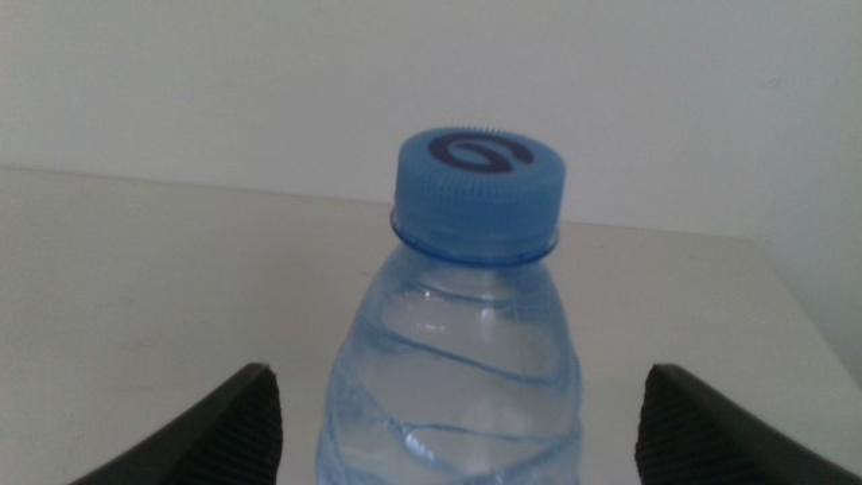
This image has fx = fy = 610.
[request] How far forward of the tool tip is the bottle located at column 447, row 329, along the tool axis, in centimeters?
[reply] 19.2 cm
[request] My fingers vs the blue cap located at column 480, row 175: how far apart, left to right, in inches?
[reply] right: 1.1 in
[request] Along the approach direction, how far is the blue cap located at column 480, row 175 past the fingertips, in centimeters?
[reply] 31.7 cm
